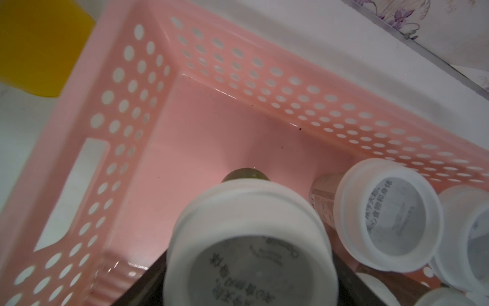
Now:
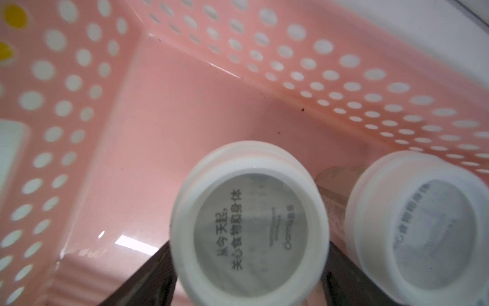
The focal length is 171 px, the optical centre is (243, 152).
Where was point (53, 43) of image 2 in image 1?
[131, 88]
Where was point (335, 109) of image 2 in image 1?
[325, 129]
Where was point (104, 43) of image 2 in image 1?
[156, 84]
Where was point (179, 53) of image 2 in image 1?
[204, 87]
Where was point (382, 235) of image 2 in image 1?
[359, 215]
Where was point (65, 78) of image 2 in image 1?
[132, 110]
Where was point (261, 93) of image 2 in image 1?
[268, 116]
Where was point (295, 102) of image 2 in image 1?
[294, 123]
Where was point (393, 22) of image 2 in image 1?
[367, 61]
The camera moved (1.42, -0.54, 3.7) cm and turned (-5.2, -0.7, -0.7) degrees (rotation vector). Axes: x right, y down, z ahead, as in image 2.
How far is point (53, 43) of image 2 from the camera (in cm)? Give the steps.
Match in image 1: (131, 88)
Lens distortion: small, but non-square pixels can throw off triangulation
Estimated depth ≈ 8.5 cm
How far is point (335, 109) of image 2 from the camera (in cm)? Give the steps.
Match in image 1: (325, 129)
Lens distortion: small
Corrected for the turn = (325, 129) rotated by (5.2, 0.7, 0.7) degrees = (329, 114)
Shift in x = 329 − 335 = -6 px, too small to triangulate
Estimated depth ≈ 13.5 cm
